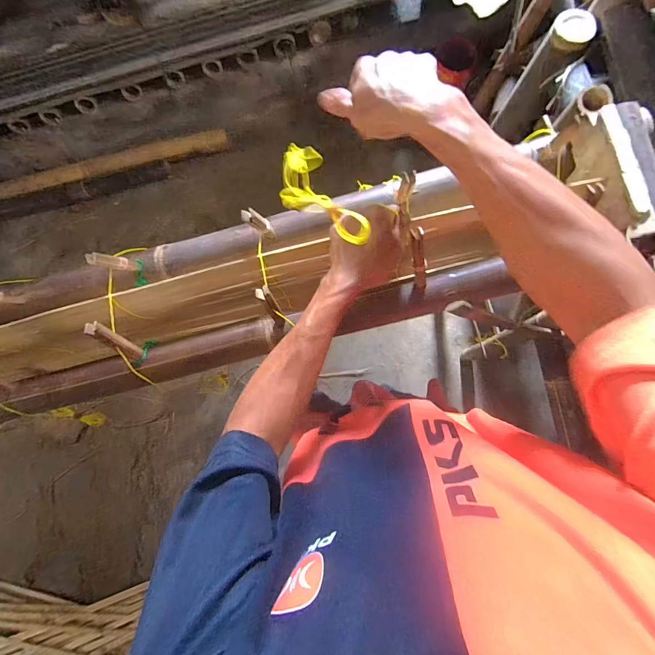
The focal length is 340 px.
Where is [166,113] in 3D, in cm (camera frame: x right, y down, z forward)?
(-60.9, -81.1, 129.8)

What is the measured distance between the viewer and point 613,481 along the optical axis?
0.707 feet

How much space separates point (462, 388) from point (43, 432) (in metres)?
1.53

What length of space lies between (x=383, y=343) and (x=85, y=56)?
1374mm

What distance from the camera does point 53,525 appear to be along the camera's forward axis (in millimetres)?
1266

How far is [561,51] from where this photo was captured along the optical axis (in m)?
0.70

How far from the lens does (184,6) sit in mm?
1020

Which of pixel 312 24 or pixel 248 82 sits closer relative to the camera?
pixel 312 24

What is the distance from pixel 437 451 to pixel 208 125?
1.50 m

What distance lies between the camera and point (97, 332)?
0.37m

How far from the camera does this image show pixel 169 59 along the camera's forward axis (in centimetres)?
112.4

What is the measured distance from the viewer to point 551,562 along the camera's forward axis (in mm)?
183

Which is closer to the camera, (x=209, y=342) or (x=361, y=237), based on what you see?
(x=361, y=237)

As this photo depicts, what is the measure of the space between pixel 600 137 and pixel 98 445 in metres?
1.64

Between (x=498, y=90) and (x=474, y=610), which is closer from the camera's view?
(x=474, y=610)

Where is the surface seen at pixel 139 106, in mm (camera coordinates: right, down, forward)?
(-700, -822, 1276)

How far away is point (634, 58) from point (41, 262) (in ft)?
6.43

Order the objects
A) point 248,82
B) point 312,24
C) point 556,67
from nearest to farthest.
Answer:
point 556,67
point 312,24
point 248,82

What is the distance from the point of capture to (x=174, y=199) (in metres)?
1.45

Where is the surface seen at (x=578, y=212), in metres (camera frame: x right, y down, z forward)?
(0.169, -0.077, 0.230)

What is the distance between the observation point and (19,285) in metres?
0.49

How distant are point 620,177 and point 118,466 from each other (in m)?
1.60

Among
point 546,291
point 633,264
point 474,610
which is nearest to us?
point 474,610
